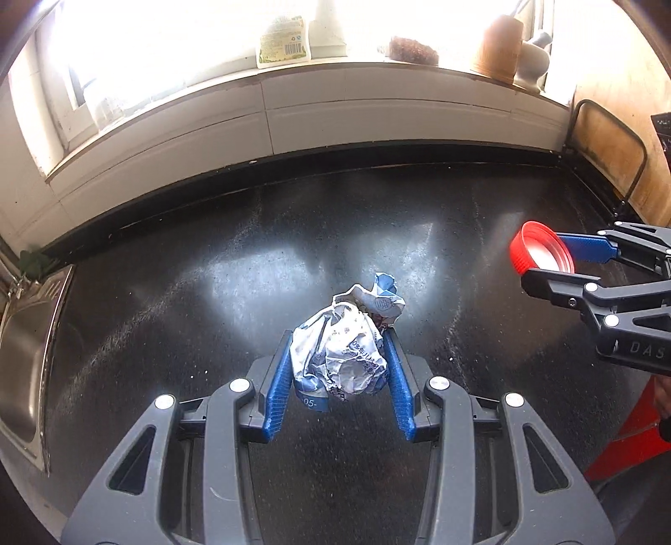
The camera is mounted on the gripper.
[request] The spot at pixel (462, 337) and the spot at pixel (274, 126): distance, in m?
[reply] Around 0.326 m.
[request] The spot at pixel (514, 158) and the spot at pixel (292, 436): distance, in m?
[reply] Around 0.535 m.
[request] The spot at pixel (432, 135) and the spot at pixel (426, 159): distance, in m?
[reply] Around 0.041 m.
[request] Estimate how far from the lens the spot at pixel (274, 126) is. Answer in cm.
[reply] Around 29.4 cm.
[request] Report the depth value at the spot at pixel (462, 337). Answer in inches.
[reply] Around 7.9 in.
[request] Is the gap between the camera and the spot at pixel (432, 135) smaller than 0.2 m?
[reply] No.
